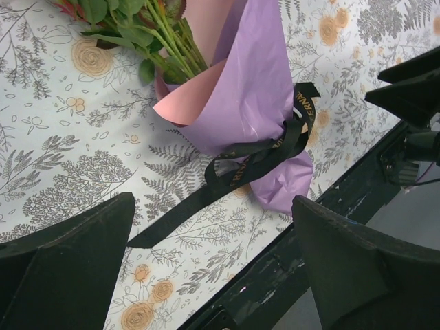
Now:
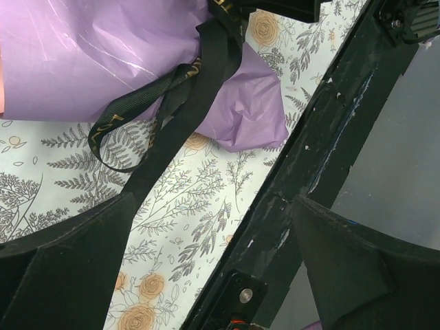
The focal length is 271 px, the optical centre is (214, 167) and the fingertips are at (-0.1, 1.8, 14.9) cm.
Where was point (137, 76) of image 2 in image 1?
[251, 135]
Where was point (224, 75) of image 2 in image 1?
[288, 154]
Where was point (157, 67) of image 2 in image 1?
[261, 134]
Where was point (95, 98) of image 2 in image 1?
[226, 138]
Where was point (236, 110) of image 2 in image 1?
[279, 180]
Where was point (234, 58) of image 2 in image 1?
[299, 146]
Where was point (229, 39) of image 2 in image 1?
[301, 134]
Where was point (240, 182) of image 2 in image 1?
[255, 234]
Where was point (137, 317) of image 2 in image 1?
[139, 313]
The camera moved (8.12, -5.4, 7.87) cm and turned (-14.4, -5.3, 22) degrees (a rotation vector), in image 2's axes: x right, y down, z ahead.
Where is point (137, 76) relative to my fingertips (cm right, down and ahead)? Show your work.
Same point in image 1: (251, 135)
Lens distortion: small
Without the rotation = (251, 135) rotated by (14.4, 5.3, -22) degrees = (250, 45)
Shift in x = 250 - 137 = 113 px
Pixels from centre = 250 - 214 = 36 px
Depth = (focal length · move right - pixels from centre · move ahead) / shift = (271 · 8.12 - 36 · 7.87) / 113 = (2200.52 - 283.32) / 113 = 1917.2 / 113 = 17.0 cm
Right of the camera = (x - centre x) · depth / focal length = (137 - 214) · 17.0 / 271 = -4.8 cm
Down from the camera = (y - centre y) · depth / focal length = (76 - 167) · 17.0 / 271 = -5.7 cm
From the fingertips = (right, down, depth) - fingertips = (-4.8, -5.7, 17.0) - (-0.1, 1.8, 14.9) = (-4.7, -7.5, 2.1) cm
Between the fingers? no
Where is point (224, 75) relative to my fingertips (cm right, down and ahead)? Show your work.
Same point in image 1: (288, 154)
Lens distortion: small
Without the rotation = (288, 154) rotated by (14.4, 5.3, -22) degrees = (295, 49)
Shift in x = 295 - 224 = 71 px
Pixels from centre = 295 - 214 = 81 px
Depth = (focal length · move right - pixels from centre · move ahead) / shift = (271 · 8.12 - 81 · 7.87) / 71 = (2200.52 - 637.47) / 71 = 1563.05 / 71 = 22.0 cm
Right of the camera = (x - centre x) · depth / focal length = (224 - 214) · 22.0 / 271 = 0.8 cm
Down from the camera = (y - centre y) · depth / focal length = (75 - 167) · 22.0 / 271 = -7.5 cm
From the fingertips = (right, down, depth) - fingertips = (0.8, -7.5, 22.0) - (-0.1, 1.8, 14.9) = (0.9, -9.3, 7.1) cm
Between the fingers? no
